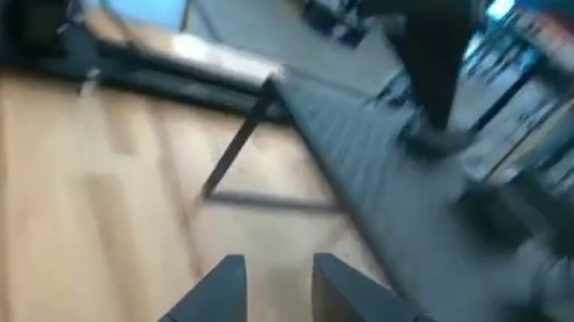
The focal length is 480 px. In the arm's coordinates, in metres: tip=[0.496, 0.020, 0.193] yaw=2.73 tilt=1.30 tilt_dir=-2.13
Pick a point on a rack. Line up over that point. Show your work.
Rack: at (390, 175)
Spot straight below the gripper: below the image
Error right in the image ≈ 0.152 m
Error up in the image ≈ 0.217 m
Image right, in the arm's axes = (cos(yaw), sin(yaw)) = (cos(2.73), sin(2.73)) = (-0.916, 0.400)
Image up, in the arm's axes = (-sin(yaw), cos(yaw)) = (-0.400, -0.916)
Move = error right · image right + error up · image up = 0.152 · (-0.916, 0.400) + 0.217 · (-0.400, -0.916) = (-0.226, -0.138) m
Target = tip + move = (0.496, 0.020) + (-0.226, -0.138) = (0.270, -0.118) m
Distance to move = √((-0.226)² + (-0.138)²) = 0.265 m
Lined up already (within 0.02 m)? 0.265 ≥ 0.02, so no
